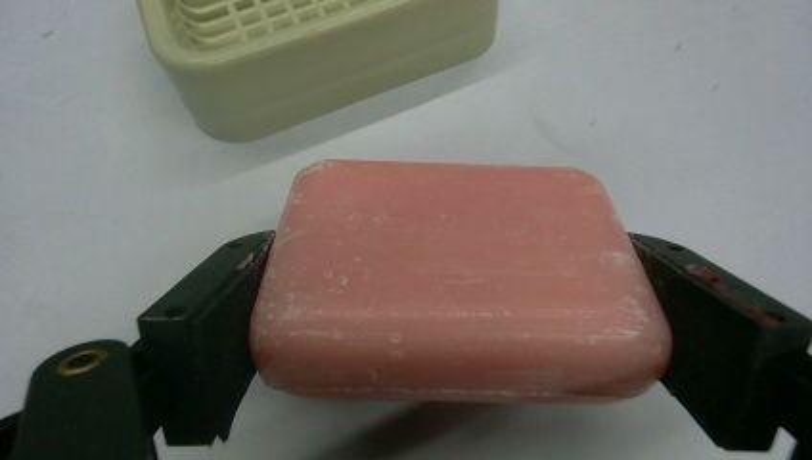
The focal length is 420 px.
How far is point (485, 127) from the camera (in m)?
0.148
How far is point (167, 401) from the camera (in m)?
0.065
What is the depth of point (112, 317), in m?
0.122
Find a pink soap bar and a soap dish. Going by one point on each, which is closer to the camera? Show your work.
Pink soap bar: at (454, 290), depth ≈ 7.2 cm
Soap dish: at (269, 62), depth ≈ 12.7 cm
Comparison: 7.2 < 12.7
Answer: pink soap bar
